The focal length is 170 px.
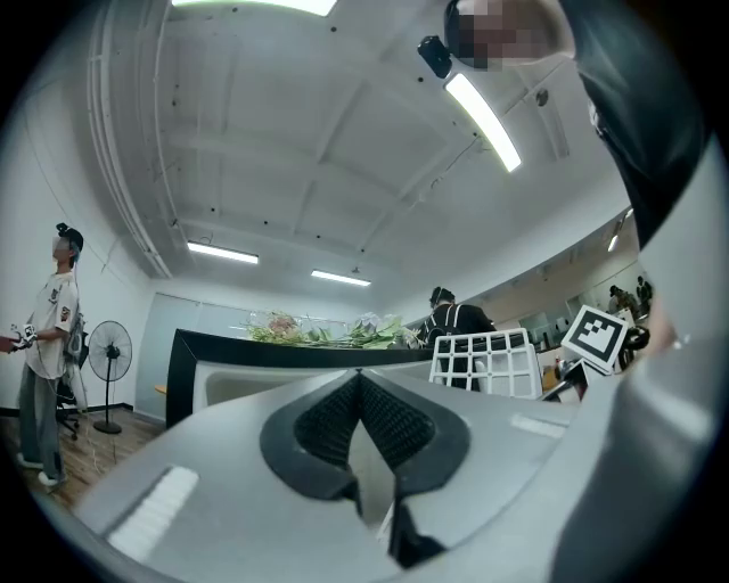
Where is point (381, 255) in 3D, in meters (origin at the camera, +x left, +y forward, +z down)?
(-0.433, 4.355, -0.875)

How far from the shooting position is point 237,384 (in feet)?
0.399

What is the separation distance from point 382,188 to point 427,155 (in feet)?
3.079

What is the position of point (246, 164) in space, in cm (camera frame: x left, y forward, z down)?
(183.1, 201.6, -195.4)

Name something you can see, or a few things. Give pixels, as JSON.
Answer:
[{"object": "ceiling", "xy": [286, 136]}]

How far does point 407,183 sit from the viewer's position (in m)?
2.685

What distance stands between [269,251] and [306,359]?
4170 mm

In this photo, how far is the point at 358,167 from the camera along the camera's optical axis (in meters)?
2.400

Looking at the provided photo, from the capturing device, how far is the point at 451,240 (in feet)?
12.594

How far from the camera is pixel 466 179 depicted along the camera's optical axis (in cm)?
245.4

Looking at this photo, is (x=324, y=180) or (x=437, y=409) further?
(x=324, y=180)

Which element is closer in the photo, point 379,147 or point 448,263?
point 379,147

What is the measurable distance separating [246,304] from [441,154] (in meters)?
4.771

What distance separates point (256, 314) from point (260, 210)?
7.337 feet

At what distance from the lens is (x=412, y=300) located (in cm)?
466.8

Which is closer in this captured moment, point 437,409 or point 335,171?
point 437,409

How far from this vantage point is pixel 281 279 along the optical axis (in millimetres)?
4176

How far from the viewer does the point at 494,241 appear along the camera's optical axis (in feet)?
11.225
